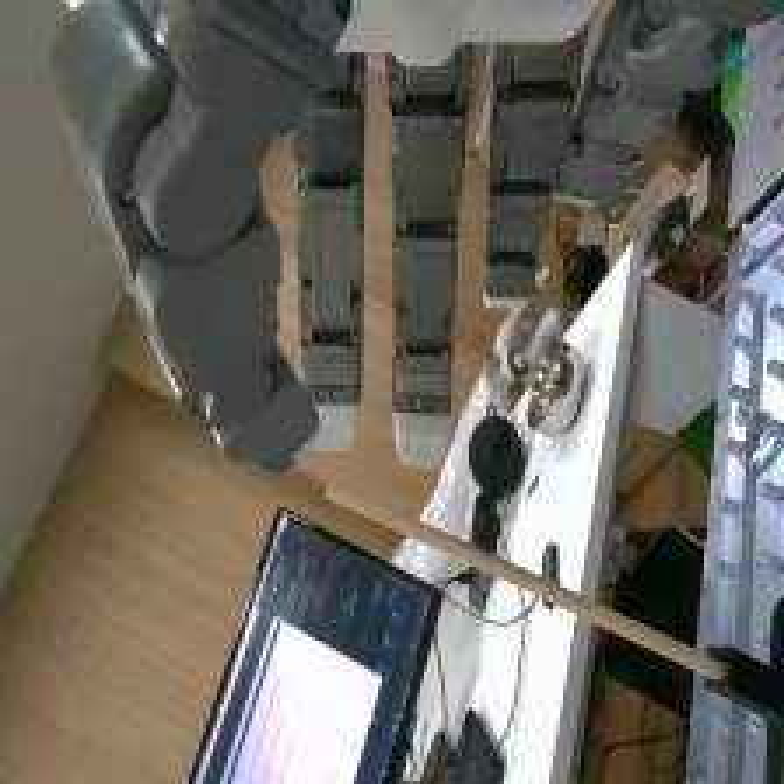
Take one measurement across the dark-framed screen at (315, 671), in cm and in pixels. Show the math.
True size ~ 32.3 cm
Opposite edges: (236, 645), (415, 705)
Apparent size = sqrt((415 - 236)**2 + (705 - 645)**2) = 189 px
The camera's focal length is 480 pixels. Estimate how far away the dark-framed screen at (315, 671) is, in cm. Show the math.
Distance = focal length * true size / apparent size = 480 * 32.3 / 189 = 82.0 cm
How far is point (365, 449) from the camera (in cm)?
248.9
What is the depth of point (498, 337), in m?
2.614
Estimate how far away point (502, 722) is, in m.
0.613
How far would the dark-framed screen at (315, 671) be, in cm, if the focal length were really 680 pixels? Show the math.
Distance = focal length * true size / apparent size = 680 * 32.3 / 189 = 116.2 cm
